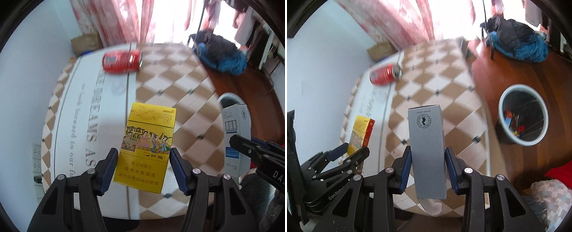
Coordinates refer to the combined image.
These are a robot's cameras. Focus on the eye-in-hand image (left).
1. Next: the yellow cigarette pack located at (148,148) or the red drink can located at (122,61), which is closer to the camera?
the yellow cigarette pack
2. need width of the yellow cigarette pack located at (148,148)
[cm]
5.2 cm
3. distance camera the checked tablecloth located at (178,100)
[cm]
25.9 cm
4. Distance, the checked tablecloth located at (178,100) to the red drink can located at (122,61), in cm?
19.4 cm
